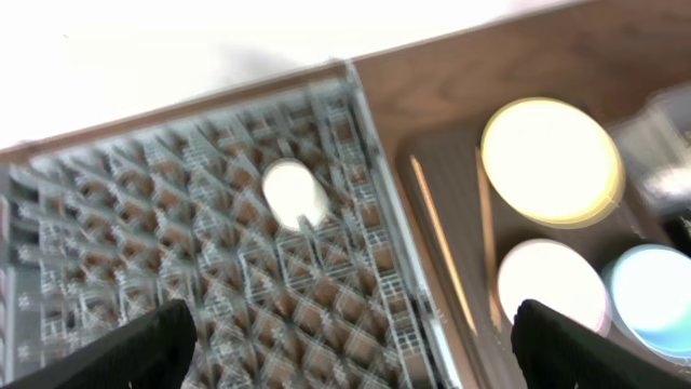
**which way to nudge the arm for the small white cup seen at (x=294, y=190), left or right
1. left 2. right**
1

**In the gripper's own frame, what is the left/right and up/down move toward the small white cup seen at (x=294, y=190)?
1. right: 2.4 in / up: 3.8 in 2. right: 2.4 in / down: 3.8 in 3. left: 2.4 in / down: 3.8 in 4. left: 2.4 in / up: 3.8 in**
3

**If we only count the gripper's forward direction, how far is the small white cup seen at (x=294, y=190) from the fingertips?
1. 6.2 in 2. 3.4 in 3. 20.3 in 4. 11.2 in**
4

